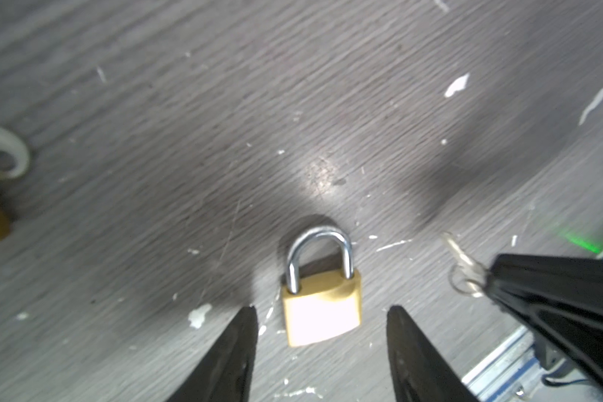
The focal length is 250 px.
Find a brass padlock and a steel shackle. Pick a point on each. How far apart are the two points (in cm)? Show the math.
Brass padlock: at (321, 298), depth ≈ 10.4 cm
Steel shackle: at (321, 231), depth ≈ 10.1 cm
Difference across the image ≈ 2.7 cm
Depth difference = 10.4 - 10.1 = 0.3 cm
Total distance = √(difference across the image² + depth difference²) = √(2.7² + 0.3²) = 2.7 cm
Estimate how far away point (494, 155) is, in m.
0.129
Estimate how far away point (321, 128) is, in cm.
9.0
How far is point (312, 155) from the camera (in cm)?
9.2
